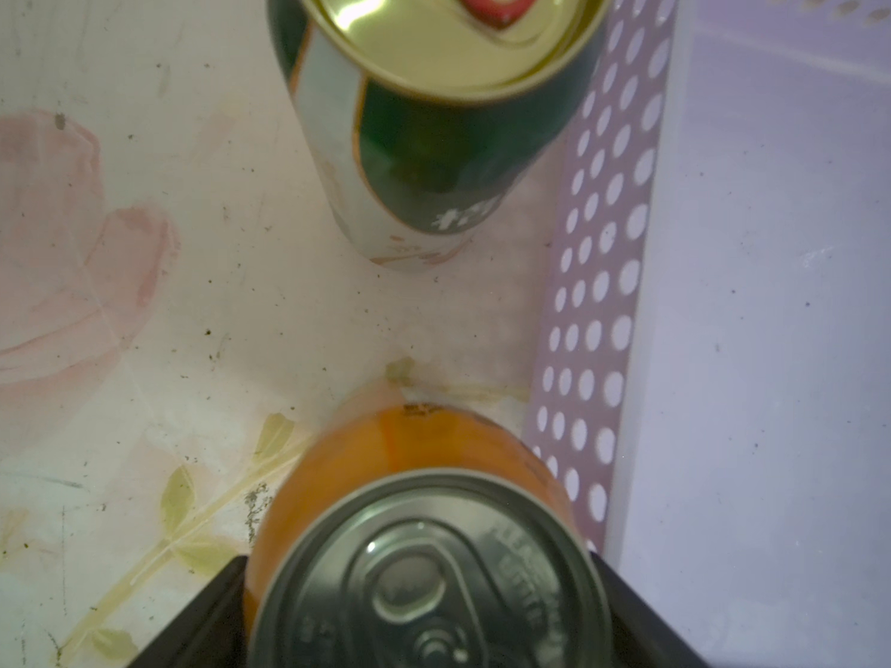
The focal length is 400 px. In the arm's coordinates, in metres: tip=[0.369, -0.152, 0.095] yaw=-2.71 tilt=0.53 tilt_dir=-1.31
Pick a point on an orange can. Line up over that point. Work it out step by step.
Orange can: at (425, 577)
Where the gripper would land: (414, 577)
Gap right in the image ≈ -0.002 m
Gap up in the image ≈ 0.015 m
Image right, in the arm's axes = (cos(yaw), sin(yaw)) = (cos(-2.71), sin(-2.71)) = (-0.908, -0.418)
Image up, in the arm's axes = (-sin(yaw), cos(yaw)) = (0.418, -0.908)
Move = gap right × image right + gap up × image up = -0.002 × (-0.908, -0.418) + 0.015 × (0.418, -0.908) = (0.008, -0.013) m
Target = tip + move = (0.369, -0.152) + (0.008, -0.013) = (0.377, -0.165) m
Distance to move = √(0.008² + (-0.013)²) = 0.015 m
Already lined up (within 0.02 m)? 0.015 < 0.02, so yes
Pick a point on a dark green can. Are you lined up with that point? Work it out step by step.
Dark green can: at (425, 143)
Where the gripper would land: (414, 577)
Gap right in the image ≈ -0.002 m
Gap up in the image ≈ 0.082 m
Image right, in the arm's axes = (cos(yaw), sin(yaw)) = (cos(-2.71), sin(-2.71)) = (-0.908, -0.418)
Image up, in the arm's axes = (-sin(yaw), cos(yaw)) = (0.418, -0.908)
Move = gap right × image right + gap up × image up = -0.002 × (-0.908, -0.418) + 0.082 × (0.418, -0.908) = (0.036, -0.074) m
Target = tip + move = (0.369, -0.152) + (0.036, -0.074) = (0.405, -0.226) m
Distance to move = √(0.036² + (-0.074)²) = 0.082 m
Lined up (within 0.02 m)? 0.082 ≥ 0.02, so no
